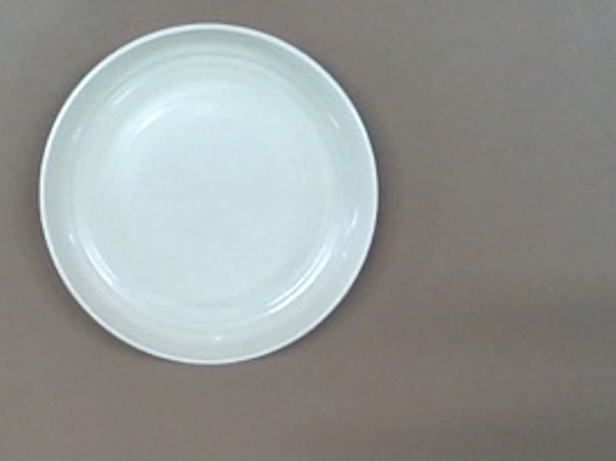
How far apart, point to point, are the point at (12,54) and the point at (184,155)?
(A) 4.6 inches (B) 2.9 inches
A
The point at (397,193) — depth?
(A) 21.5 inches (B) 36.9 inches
A
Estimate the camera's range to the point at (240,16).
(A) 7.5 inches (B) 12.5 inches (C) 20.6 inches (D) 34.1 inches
C
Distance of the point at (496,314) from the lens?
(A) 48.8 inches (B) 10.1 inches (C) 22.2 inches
C
